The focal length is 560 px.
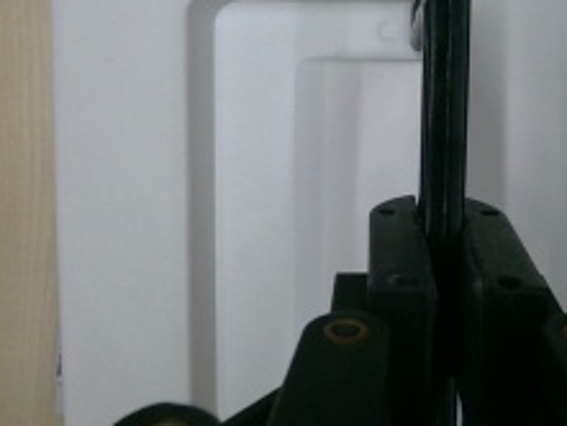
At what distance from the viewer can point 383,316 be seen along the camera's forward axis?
0.078 m

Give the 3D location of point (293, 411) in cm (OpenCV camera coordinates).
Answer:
(0.1, 2.1, 6.1)

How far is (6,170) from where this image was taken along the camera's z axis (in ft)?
1.074

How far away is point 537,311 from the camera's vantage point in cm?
7.3

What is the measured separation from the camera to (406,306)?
0.252ft

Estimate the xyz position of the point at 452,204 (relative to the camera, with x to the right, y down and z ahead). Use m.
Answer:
(0.028, -0.001, 0.090)

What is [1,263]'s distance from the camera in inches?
12.99

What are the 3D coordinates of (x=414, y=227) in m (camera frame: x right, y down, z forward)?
(0.024, 0.003, 0.099)

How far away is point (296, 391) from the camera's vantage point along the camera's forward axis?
2.51 inches

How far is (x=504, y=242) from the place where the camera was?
87mm

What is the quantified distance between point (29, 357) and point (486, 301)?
0.313 m

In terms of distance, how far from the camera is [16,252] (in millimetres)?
329

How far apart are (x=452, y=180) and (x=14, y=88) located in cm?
29.7

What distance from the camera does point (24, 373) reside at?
13.07 inches
